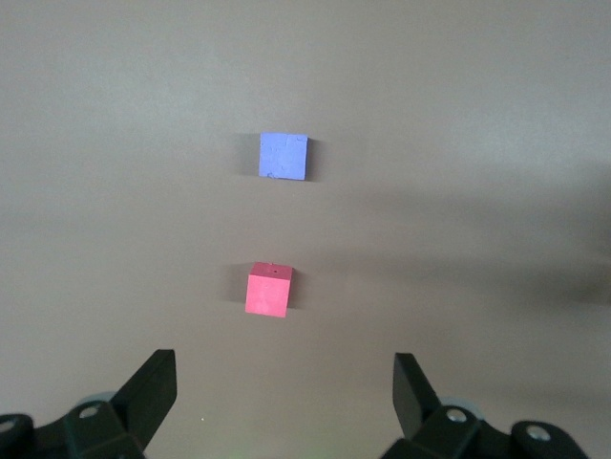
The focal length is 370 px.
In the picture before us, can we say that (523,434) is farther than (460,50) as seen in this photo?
No

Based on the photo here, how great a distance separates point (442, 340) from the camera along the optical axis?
0.617 m

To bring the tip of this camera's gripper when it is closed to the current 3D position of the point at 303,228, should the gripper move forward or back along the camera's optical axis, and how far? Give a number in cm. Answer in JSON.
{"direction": "forward", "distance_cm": 41.1}

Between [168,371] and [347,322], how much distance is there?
1.610ft

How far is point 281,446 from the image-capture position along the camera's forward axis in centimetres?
66.7

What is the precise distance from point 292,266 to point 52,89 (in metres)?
0.437

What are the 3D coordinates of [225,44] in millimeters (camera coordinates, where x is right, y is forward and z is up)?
(-116, 517, 266)

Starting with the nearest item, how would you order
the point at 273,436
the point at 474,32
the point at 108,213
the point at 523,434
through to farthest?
the point at 523,434 < the point at 474,32 < the point at 108,213 < the point at 273,436

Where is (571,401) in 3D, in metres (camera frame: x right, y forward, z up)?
(0.459, 0.640, -0.292)

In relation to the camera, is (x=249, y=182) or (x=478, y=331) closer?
(x=249, y=182)

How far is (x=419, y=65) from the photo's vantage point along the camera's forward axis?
0.522m

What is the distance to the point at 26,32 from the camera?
0.515 meters

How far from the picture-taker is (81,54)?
1.708ft

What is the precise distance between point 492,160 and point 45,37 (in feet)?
2.184

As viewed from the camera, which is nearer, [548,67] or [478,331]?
[548,67]

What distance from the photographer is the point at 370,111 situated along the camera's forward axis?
21.10 inches

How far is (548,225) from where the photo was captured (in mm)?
571

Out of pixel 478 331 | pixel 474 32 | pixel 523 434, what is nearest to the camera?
pixel 523 434

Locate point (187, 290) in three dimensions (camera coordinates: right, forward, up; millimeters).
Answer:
(-197, 601, -92)

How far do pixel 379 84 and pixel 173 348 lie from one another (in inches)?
21.01

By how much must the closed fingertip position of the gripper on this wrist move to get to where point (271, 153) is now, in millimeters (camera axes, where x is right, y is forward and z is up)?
(-39, 328, 169)

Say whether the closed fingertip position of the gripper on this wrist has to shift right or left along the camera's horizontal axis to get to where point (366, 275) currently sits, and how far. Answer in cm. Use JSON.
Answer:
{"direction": "right", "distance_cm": 10.2}

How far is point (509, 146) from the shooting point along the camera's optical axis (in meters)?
0.546

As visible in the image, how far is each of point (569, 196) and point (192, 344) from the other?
0.647m

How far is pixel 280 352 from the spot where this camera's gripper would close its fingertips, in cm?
48.1

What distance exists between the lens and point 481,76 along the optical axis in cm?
52.4

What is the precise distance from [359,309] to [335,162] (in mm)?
240
